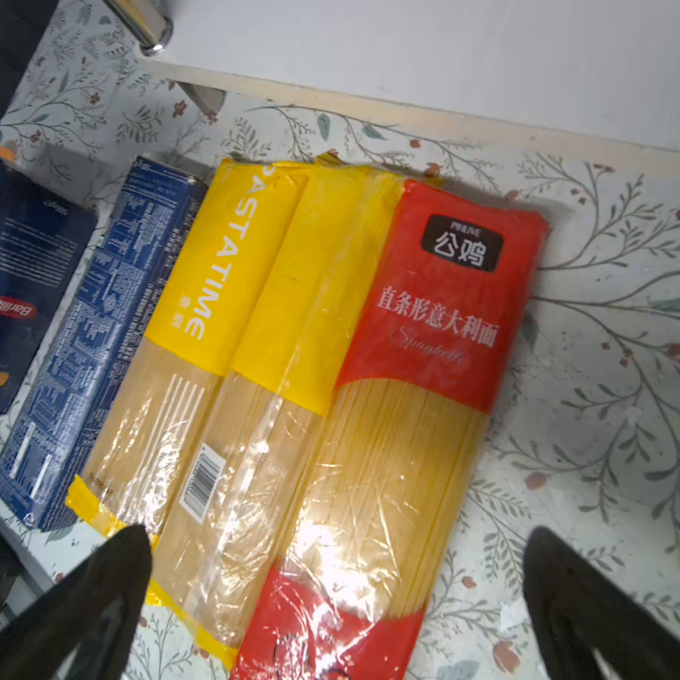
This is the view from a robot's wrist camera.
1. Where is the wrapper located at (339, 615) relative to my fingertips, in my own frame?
0.1 cm to the left, 11.3 cm down and 4.9 cm forward.
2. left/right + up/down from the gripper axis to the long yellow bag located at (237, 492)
It's 6.1 cm to the left and 8.8 cm down.
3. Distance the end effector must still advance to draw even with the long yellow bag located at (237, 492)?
Approximately 9.8 cm.
